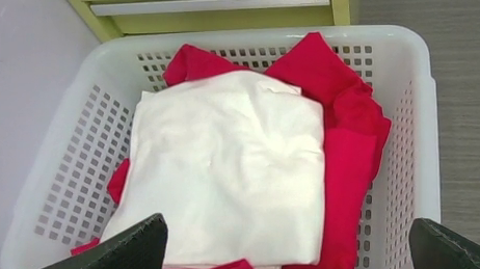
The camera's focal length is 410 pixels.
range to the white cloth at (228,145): 38 cm
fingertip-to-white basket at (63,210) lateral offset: Left 22 cm
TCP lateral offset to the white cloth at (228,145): Left 6 cm
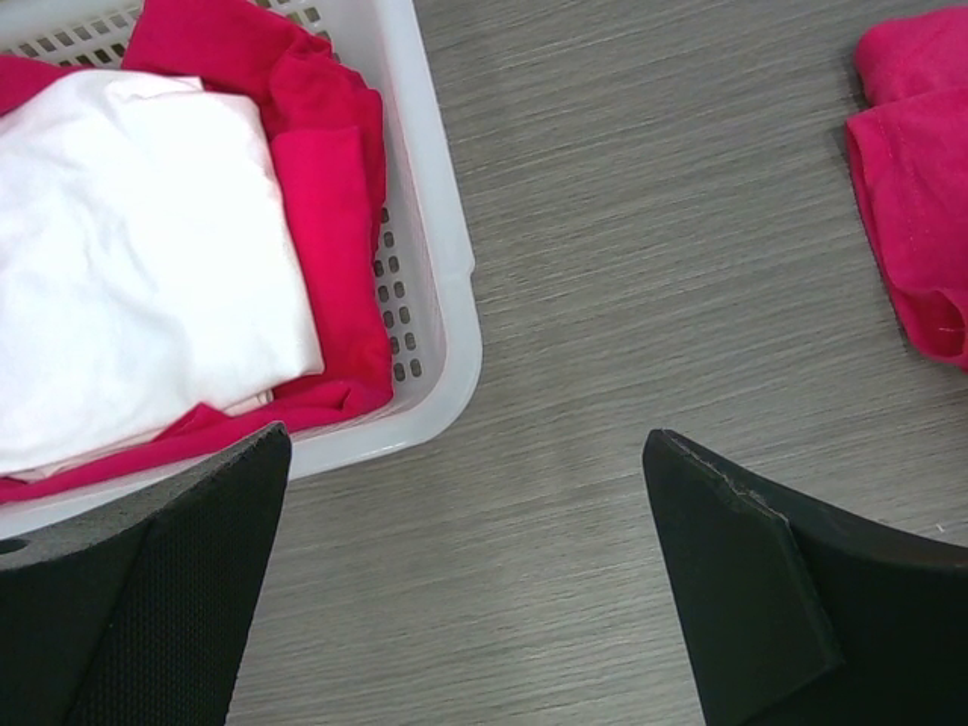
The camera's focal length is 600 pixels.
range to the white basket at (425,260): 25 cm
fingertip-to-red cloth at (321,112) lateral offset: Left 8 cm
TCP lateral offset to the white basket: Left 2 cm
